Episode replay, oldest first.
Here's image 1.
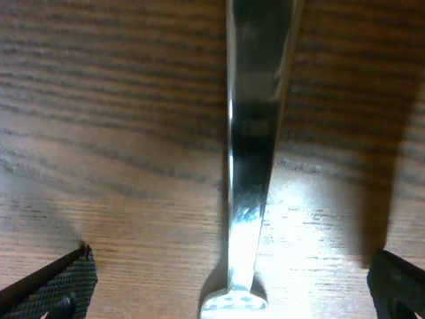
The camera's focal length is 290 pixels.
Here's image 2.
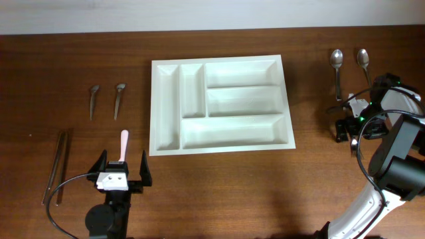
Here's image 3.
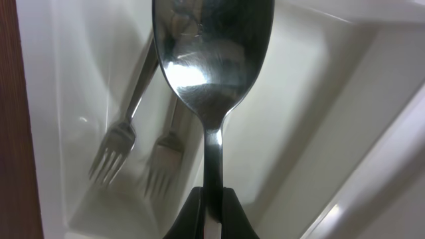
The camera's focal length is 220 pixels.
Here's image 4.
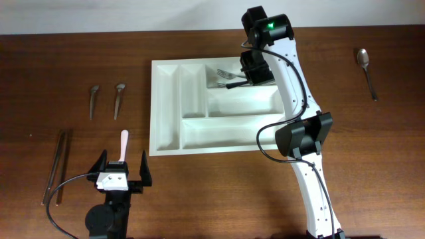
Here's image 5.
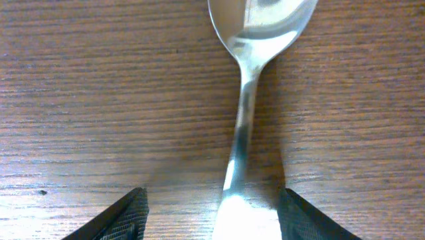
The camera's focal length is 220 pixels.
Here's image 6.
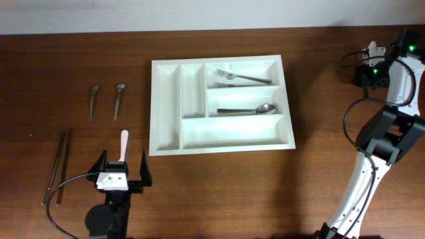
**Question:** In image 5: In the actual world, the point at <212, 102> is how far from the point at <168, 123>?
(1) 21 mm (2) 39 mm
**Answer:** 1

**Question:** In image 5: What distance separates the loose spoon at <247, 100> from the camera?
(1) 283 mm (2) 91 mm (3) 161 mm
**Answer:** 2

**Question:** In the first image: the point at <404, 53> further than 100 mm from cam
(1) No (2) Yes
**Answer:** 1

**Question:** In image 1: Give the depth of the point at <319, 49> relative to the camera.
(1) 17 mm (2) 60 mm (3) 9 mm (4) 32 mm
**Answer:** 2

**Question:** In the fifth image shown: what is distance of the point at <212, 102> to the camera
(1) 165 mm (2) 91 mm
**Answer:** 2

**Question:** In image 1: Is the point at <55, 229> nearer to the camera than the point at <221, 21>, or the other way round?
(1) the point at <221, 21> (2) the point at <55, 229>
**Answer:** 1

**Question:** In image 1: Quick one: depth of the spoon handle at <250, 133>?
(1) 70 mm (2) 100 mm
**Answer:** 1

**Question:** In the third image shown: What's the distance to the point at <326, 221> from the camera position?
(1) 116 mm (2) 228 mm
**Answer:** 2

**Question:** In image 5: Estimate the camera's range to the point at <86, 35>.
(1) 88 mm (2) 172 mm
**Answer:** 1

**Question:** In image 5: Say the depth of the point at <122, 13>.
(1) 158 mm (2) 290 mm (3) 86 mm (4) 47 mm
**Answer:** 3

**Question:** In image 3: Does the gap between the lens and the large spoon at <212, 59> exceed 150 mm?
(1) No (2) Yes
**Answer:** 1

